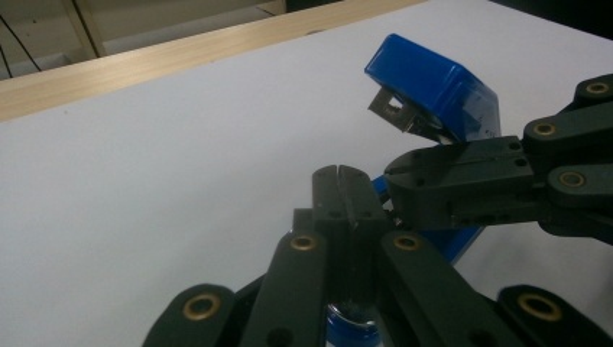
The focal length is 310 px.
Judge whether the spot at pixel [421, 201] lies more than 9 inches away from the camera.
no
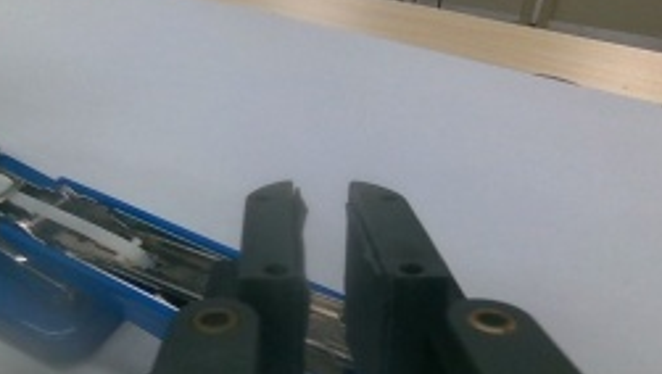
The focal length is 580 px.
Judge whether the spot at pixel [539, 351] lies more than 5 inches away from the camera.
no
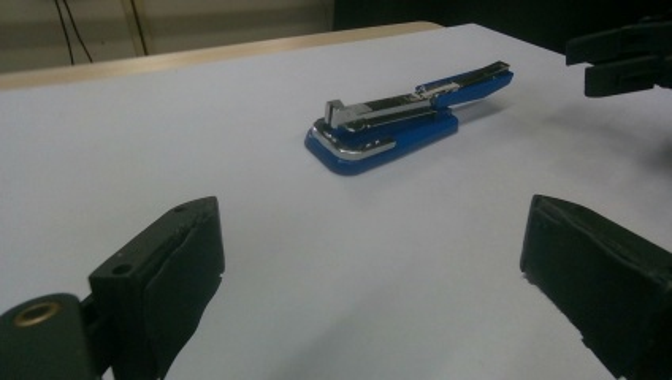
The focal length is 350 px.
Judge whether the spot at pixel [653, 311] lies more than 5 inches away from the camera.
no
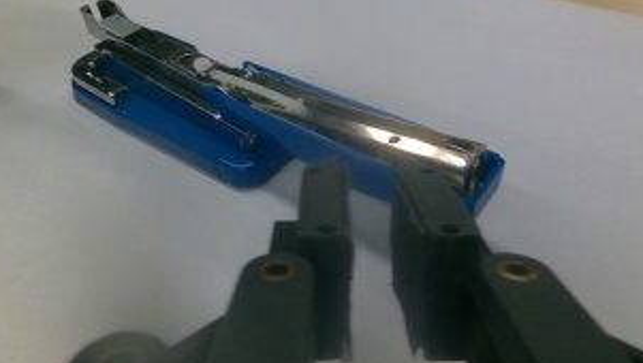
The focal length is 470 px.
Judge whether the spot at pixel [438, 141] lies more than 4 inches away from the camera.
yes
